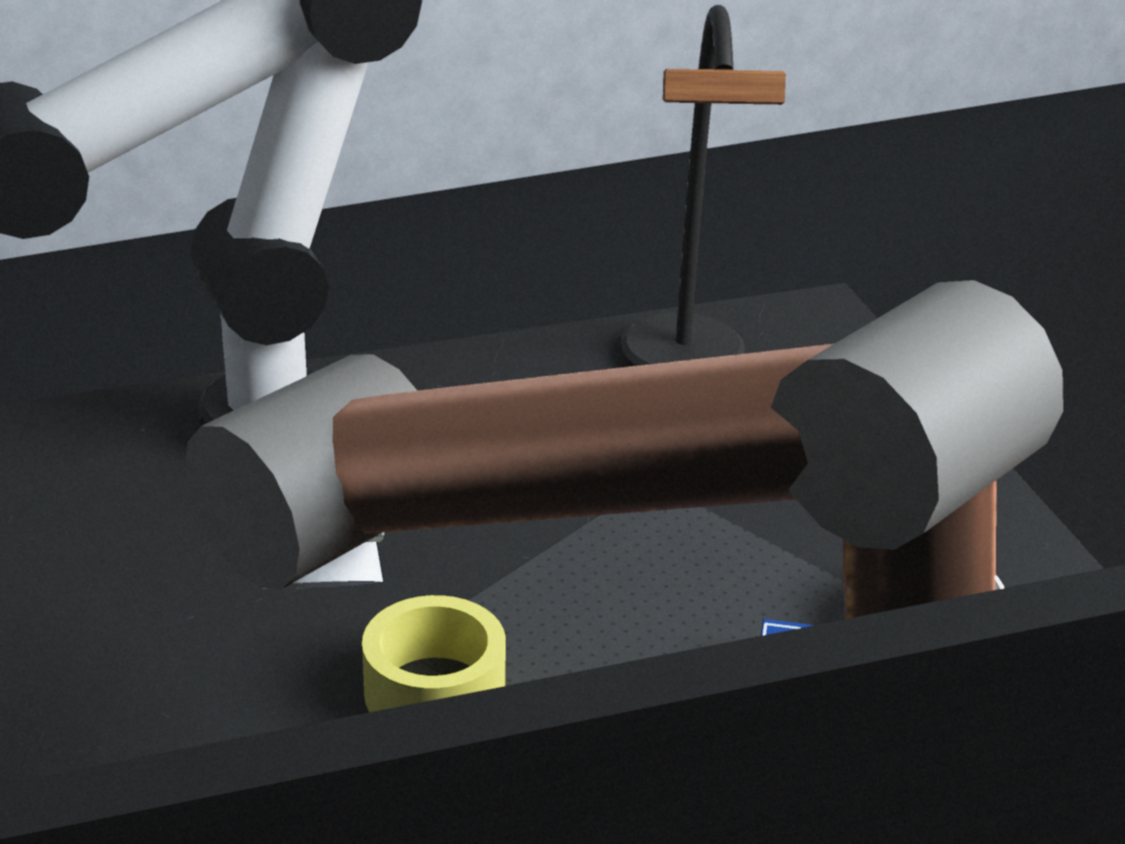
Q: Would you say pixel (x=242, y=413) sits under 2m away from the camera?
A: yes
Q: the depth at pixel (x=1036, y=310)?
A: 3.63m
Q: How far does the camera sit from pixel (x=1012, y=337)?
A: 0.80m
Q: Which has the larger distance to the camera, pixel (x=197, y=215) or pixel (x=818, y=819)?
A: pixel (x=197, y=215)
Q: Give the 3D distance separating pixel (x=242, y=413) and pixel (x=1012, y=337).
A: 0.36m
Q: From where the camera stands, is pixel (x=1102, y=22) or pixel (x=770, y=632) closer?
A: pixel (x=770, y=632)
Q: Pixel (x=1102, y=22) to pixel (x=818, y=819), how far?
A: 4.16m
